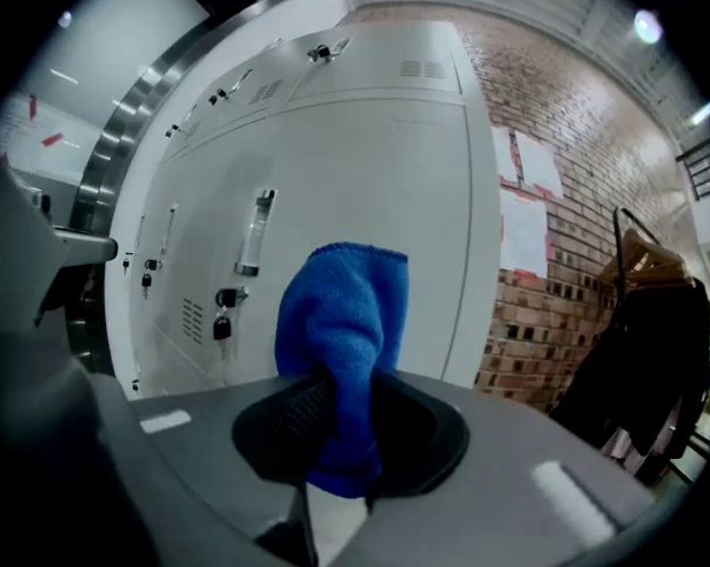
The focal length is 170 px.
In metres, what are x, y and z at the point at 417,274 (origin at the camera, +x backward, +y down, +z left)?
(-0.142, -0.008, -0.052)

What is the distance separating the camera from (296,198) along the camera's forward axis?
17.4 centimetres

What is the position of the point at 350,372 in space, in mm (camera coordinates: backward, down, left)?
(-85, 46, 2)

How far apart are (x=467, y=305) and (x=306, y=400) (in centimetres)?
13.6

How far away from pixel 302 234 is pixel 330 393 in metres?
0.14

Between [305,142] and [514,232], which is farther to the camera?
[514,232]

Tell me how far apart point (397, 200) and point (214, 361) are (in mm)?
312

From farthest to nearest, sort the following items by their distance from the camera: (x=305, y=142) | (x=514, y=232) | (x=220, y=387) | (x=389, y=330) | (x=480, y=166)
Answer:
(x=514, y=232), (x=220, y=387), (x=305, y=142), (x=480, y=166), (x=389, y=330)

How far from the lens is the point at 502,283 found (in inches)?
19.14

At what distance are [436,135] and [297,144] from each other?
16.7 cm

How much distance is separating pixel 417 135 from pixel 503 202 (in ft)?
1.96

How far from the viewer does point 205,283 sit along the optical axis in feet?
0.68

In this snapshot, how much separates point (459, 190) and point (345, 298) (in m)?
0.15

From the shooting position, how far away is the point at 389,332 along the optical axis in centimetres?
10.0

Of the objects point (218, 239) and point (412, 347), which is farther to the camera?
point (218, 239)

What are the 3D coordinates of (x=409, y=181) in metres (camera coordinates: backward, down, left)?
(-0.146, -0.097, -0.051)

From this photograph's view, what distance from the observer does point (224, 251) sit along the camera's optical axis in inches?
7.77

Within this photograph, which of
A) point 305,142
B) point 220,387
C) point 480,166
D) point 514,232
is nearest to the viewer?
point 480,166

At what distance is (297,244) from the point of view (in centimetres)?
17.0

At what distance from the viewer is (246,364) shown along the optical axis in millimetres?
183

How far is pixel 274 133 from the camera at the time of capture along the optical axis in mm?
191

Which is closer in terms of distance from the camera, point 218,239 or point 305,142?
point 305,142

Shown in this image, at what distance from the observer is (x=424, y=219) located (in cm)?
14.2
